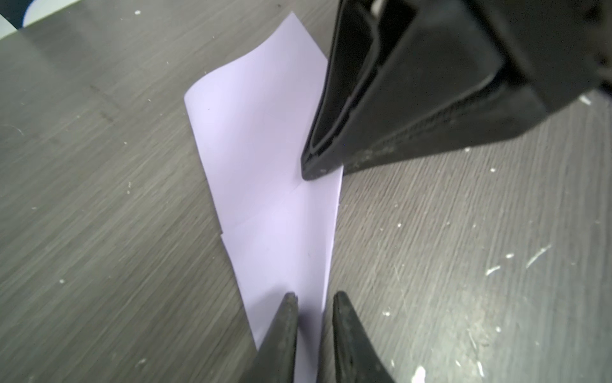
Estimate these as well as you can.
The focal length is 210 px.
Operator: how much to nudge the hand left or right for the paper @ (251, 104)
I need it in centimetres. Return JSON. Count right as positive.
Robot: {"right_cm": -4.9}
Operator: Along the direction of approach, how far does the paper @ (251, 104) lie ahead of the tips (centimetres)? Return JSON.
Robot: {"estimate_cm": 12.7}
